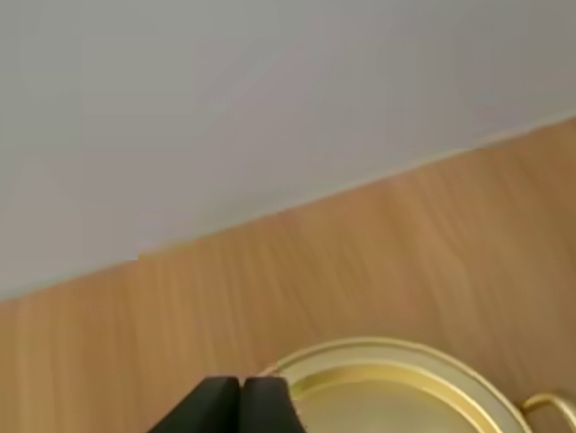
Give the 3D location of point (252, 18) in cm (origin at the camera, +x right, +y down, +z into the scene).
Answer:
(-1.7, -9.4, 32.7)

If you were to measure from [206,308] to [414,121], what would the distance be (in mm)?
182

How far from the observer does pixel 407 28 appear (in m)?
0.354

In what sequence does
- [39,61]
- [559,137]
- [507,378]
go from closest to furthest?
[39,61], [507,378], [559,137]

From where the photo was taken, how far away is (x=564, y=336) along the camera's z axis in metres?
0.391

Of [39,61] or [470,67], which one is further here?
[470,67]

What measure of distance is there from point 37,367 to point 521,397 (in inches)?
12.36

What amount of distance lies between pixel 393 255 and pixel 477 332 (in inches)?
2.94

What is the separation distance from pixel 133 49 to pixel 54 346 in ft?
0.776

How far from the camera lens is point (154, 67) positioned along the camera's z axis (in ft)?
1.116

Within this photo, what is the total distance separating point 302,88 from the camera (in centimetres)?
37.4

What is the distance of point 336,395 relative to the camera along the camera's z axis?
1.099ft

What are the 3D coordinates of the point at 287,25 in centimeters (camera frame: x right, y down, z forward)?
(0.0, -9.4, 33.6)

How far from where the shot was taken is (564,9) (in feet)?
1.203

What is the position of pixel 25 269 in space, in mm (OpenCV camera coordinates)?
(-179, 37, 470)

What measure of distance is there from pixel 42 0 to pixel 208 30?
0.074m

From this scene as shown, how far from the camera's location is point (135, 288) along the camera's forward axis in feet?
1.564

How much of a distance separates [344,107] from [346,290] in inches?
4.70

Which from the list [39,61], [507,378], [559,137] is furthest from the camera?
[559,137]

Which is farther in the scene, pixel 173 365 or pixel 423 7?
pixel 173 365

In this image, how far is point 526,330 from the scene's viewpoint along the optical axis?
39.8 centimetres

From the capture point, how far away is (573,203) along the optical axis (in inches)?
17.12
